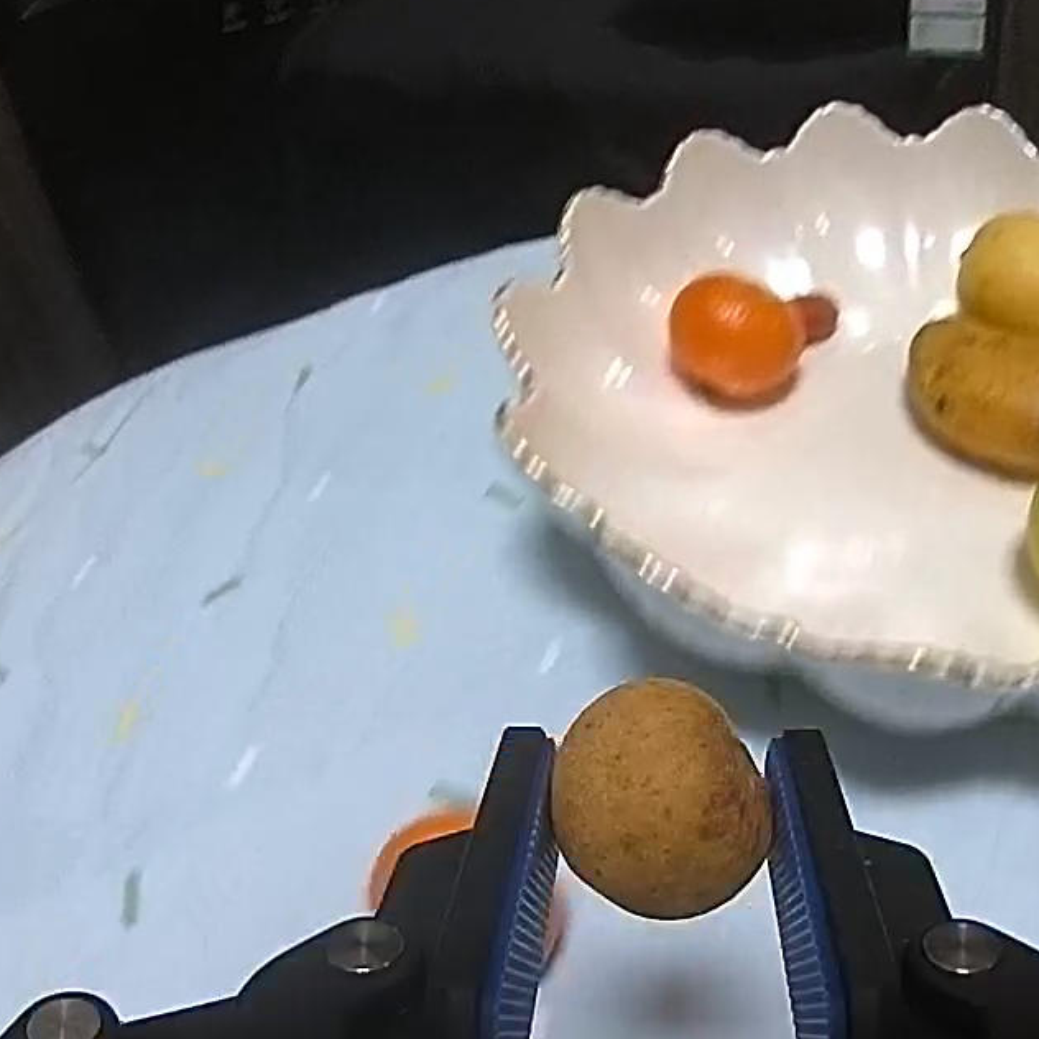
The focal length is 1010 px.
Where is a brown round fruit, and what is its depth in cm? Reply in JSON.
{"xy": [658, 789], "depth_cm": 10.5}
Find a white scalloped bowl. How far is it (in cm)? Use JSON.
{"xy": [804, 530], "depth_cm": 31.1}
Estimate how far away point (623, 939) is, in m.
0.229
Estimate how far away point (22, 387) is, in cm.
59.7
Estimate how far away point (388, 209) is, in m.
0.572
